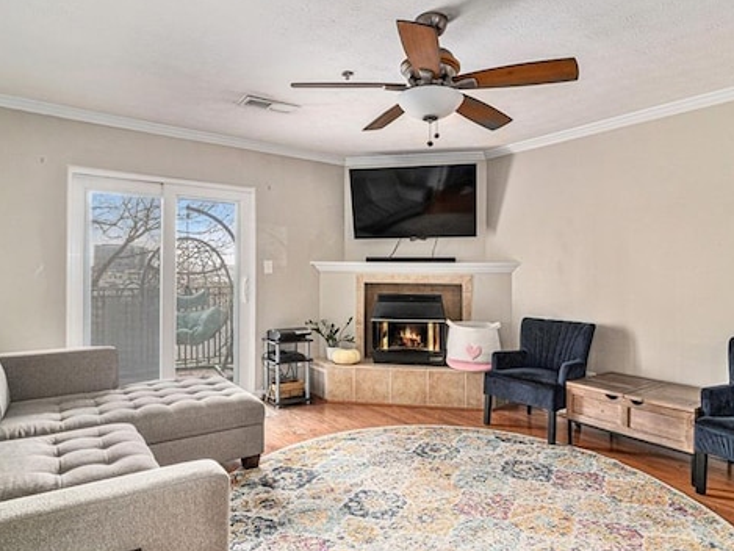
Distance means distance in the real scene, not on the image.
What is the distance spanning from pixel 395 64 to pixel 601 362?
293 centimetres

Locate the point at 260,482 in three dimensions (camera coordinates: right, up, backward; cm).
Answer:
(-62, -121, -294)

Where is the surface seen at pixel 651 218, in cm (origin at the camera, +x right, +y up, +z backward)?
(222, 44, -384)

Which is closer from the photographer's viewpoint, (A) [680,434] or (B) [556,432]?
(A) [680,434]

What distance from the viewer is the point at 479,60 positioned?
2946mm

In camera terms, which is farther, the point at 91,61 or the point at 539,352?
the point at 539,352

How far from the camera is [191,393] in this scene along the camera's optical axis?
3186 mm

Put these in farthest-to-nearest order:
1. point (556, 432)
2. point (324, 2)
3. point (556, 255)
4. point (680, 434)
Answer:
point (556, 255) → point (556, 432) → point (680, 434) → point (324, 2)

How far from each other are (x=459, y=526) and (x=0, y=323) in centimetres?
346

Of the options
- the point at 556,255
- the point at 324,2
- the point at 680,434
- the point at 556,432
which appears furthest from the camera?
the point at 556,255

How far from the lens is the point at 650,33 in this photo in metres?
2.58

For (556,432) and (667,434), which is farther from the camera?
(556,432)

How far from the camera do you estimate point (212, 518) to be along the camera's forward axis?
4.90 feet

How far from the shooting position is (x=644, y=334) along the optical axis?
387 cm

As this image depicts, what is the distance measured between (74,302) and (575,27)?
3936 mm

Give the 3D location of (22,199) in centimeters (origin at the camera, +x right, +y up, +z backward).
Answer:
(-252, 55, -380)

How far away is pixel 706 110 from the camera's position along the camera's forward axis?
3.51m

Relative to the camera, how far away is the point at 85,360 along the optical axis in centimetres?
327

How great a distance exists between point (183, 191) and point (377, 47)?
248 centimetres

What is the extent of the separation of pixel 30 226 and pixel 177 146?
1310 millimetres

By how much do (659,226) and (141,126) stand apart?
4.22m

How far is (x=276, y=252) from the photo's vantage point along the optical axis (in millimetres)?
5044

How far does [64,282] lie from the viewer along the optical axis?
3956 millimetres
